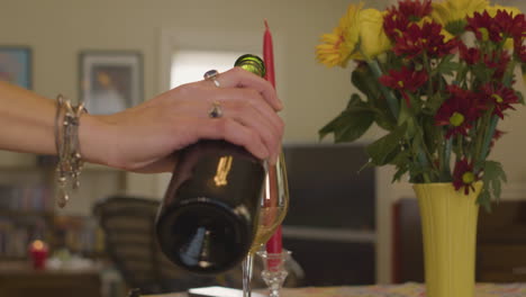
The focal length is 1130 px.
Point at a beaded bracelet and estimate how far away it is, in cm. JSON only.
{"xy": [67, 147], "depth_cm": 104.0}
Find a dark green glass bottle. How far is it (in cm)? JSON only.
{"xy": [211, 201], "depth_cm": 86.8}
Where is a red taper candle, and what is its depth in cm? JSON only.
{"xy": [270, 78], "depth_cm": 123.1}
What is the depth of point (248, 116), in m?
0.973
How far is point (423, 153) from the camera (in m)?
1.365
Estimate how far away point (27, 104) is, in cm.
105.7
